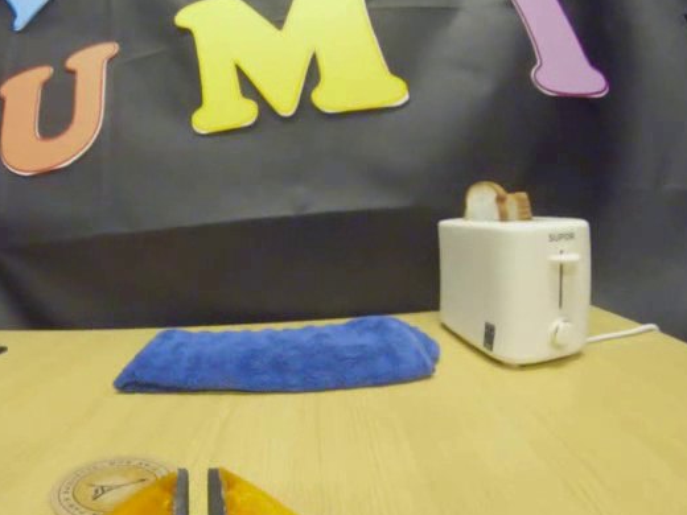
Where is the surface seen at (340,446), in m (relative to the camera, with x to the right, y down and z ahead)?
(0.005, 0.143, 0.273)

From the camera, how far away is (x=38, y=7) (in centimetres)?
66.6

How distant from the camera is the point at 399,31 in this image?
597mm

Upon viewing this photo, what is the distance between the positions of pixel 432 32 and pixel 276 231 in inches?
17.35

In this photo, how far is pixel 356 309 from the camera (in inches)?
25.60

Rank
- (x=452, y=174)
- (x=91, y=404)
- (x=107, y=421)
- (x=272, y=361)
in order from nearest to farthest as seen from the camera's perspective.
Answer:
(x=107, y=421) → (x=91, y=404) → (x=272, y=361) → (x=452, y=174)

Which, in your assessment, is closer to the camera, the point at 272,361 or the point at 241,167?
the point at 272,361

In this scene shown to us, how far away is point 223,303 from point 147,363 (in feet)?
0.808

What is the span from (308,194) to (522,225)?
32.5 cm

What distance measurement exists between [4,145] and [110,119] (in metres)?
0.267

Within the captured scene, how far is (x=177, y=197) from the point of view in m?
0.645

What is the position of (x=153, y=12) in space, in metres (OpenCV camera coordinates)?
(-0.289, -0.538, 0.645)

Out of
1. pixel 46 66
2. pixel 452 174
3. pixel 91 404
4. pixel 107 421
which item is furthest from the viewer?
pixel 46 66

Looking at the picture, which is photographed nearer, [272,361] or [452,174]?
[272,361]

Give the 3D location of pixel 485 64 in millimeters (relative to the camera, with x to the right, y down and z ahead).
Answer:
(240, -326, 577)

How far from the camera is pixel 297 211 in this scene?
2.068ft

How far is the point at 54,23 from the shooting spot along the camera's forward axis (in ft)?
2.186

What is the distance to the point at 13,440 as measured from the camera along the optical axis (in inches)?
9.58

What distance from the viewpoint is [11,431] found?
26.0 centimetres

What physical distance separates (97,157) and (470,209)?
0.603 metres

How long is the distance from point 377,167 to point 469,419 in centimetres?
42.0

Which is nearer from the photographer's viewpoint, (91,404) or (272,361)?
(91,404)

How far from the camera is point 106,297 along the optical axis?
0.673 metres
